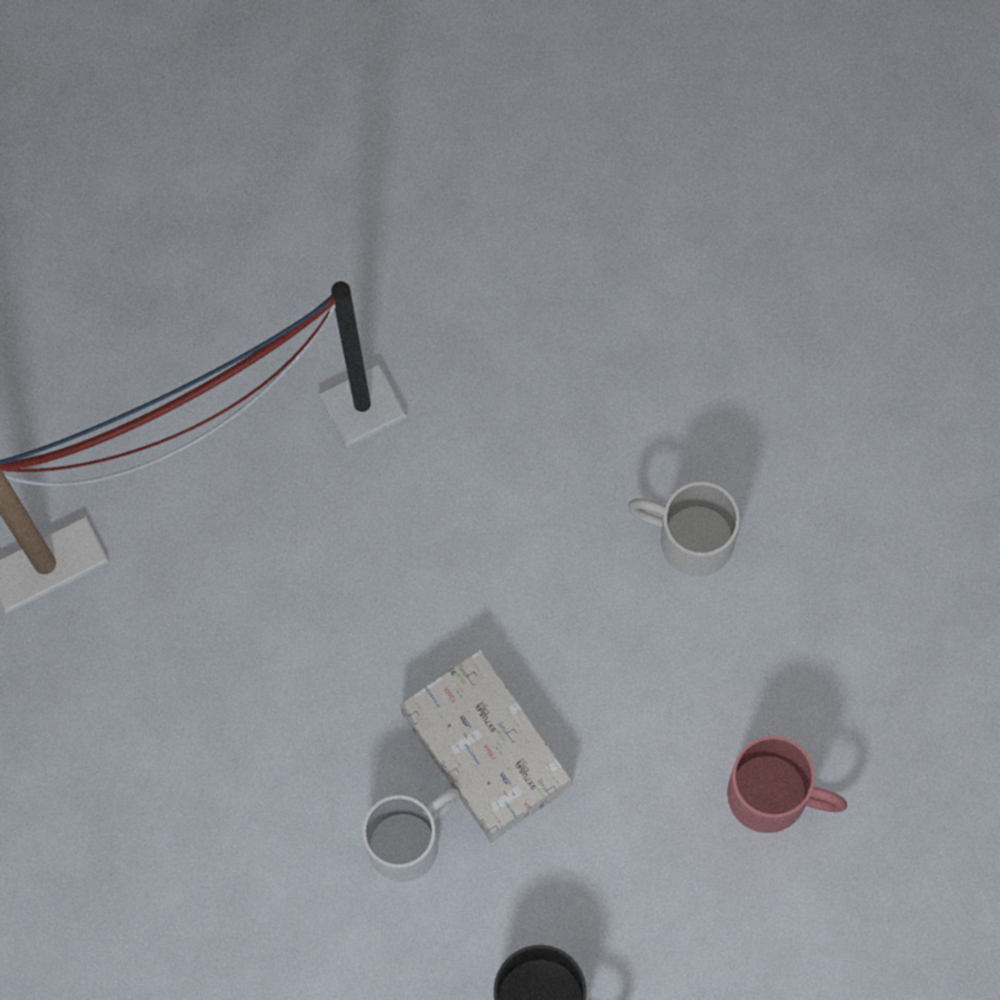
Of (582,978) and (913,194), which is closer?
(582,978)

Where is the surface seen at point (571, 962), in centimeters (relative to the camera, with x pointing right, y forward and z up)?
(6.6, 351.7, -42.9)

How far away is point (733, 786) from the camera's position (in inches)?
139.80

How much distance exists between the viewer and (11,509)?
3.42 meters

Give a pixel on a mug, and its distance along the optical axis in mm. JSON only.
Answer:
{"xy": [405, 834], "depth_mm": 3646}

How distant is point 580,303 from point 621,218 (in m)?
0.10

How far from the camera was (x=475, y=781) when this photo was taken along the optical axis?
360.2cm

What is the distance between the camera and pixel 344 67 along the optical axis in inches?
150.56

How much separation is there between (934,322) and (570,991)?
0.75 meters

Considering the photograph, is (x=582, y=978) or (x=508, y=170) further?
(x=508, y=170)

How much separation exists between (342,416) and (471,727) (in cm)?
34.4

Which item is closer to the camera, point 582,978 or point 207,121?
point 582,978

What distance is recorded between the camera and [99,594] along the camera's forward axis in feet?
12.16

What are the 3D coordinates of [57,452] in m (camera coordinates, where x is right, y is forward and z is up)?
(-0.393, 3.373, 0.042)

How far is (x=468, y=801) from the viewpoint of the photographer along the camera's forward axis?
3.60m

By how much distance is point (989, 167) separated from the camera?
379.3 cm

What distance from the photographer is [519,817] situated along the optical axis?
361.1 centimetres

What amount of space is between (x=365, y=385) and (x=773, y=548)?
1.415 feet
